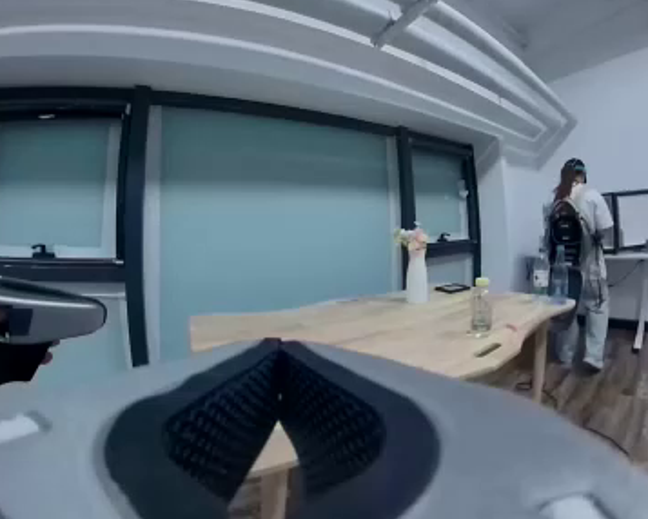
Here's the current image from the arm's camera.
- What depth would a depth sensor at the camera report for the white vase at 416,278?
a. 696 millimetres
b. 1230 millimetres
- b
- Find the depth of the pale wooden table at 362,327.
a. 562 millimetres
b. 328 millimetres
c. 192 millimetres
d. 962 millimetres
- d
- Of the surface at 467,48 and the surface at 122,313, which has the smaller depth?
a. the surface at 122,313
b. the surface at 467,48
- a
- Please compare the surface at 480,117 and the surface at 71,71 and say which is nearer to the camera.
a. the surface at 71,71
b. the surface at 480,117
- a
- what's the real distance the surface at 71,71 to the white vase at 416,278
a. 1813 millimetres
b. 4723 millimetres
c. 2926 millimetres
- a
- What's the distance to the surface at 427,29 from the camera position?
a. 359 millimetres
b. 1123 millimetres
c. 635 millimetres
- b
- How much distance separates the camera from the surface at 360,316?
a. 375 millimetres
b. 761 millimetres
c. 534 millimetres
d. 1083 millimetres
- d
